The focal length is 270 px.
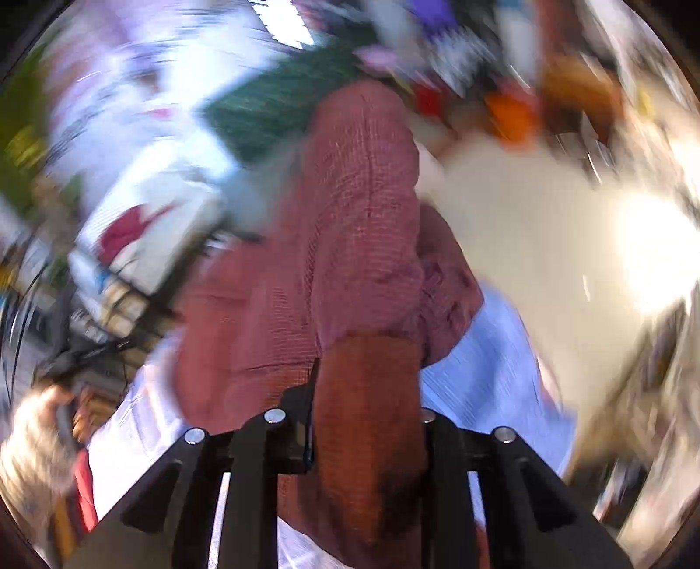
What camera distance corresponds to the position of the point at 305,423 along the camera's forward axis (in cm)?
7.3

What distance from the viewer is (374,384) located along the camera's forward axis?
7.8 centimetres

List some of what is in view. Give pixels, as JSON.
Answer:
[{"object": "striped cloth", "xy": [489, 372]}]

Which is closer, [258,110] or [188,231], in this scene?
[188,231]

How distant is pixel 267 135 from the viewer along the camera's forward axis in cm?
172.2

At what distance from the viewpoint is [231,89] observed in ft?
4.653

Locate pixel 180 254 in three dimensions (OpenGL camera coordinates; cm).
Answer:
(-85.7, 21.1, -116.2)

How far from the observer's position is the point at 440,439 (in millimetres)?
64

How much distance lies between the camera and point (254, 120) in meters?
1.614

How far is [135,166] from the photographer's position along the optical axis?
4.037ft

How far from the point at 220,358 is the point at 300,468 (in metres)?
0.236

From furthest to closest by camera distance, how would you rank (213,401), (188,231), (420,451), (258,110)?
1. (258,110)
2. (188,231)
3. (213,401)
4. (420,451)

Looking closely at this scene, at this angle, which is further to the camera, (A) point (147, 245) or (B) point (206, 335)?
(A) point (147, 245)

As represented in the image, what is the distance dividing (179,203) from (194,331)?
4.797 feet

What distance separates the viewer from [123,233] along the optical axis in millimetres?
1190

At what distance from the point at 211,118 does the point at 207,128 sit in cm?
8.0

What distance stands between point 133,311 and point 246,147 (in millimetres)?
1394

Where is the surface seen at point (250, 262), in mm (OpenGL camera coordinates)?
(-114, 39, -297)
